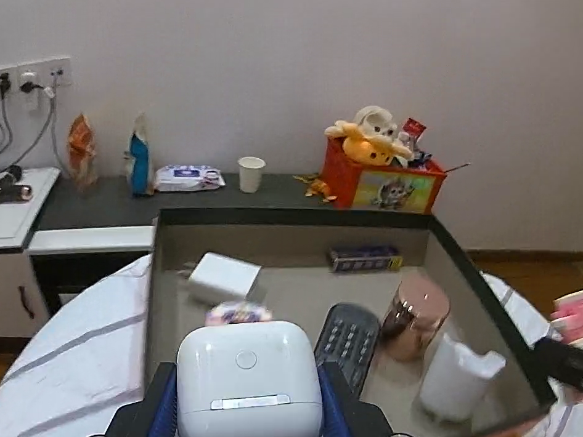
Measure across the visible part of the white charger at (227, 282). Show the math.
Actual size ≈ 5.3 cm
Edge pixels: (191, 272), (254, 290)
Apparent size = √((254 - 191)² + (290 - 272)²) = 66 px
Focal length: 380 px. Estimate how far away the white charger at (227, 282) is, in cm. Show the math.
Depth = focal length × actual size / apparent size = 380 × 5.3 / 66 = 30.5 cm
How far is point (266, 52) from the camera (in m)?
0.940
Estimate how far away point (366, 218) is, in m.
0.356
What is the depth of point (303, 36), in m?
0.918
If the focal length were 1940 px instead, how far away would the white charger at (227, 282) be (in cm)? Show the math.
Depth = focal length × actual size / apparent size = 1940 × 5.3 / 66 = 155.8 cm
